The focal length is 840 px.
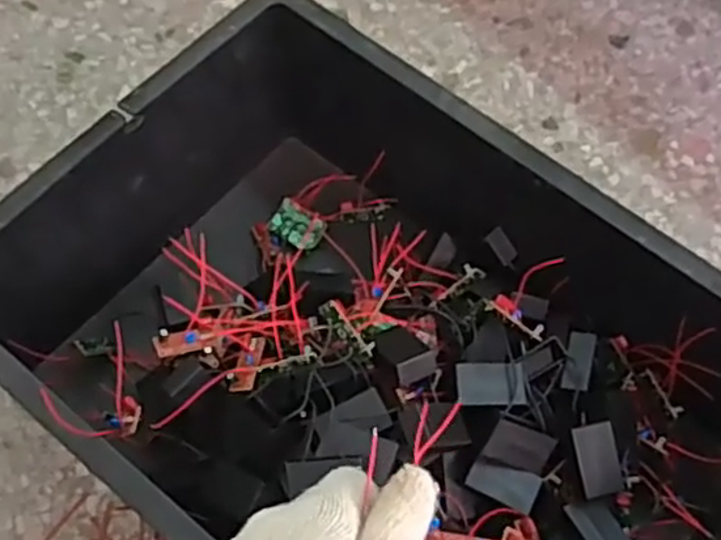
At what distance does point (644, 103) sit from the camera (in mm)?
854

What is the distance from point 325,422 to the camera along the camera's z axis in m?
0.53

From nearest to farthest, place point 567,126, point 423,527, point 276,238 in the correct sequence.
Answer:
point 423,527
point 276,238
point 567,126

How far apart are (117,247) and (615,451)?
15.86 inches

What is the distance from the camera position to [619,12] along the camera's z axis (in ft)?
3.00

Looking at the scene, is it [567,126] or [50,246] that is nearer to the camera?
[50,246]

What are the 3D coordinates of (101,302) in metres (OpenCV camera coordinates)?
(-0.212, 0.029, 0.690)

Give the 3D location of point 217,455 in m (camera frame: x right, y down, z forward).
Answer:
(-0.097, 0.128, 0.564)

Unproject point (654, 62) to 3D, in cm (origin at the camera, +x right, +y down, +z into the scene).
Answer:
(30.0, -20.9, 88.2)

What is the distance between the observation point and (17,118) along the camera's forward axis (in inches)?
32.78

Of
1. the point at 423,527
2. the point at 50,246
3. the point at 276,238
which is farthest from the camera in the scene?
the point at 276,238

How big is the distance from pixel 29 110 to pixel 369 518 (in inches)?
25.00

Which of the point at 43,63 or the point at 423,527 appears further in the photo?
the point at 43,63

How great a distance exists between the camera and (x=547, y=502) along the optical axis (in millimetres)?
562

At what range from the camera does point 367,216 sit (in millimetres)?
754

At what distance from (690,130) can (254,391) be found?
529 mm

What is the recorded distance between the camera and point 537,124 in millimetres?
838

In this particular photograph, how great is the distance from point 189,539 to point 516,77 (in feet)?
1.92

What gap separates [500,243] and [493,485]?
0.640ft

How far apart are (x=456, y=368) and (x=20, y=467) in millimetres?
360

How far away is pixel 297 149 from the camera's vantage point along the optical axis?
799 millimetres

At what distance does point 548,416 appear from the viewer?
22.38 inches
